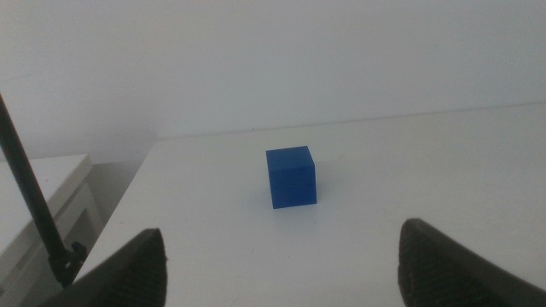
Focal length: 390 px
how far from the thin black rod are the gripper tips right now
A) 66.1 cm
B) 37.4 cm
Answer: B)
How far forward, along the gripper's axis, is the blue cube from the tips of the jaws?
A) 174.5 cm
B) 52.2 cm
C) 28.5 cm
D) 95.4 cm
Answer: C)
Give the horizontal offset in the image from the fingertips to the blue cube. Give it in cm.
Answer: Right by 1.7 cm.
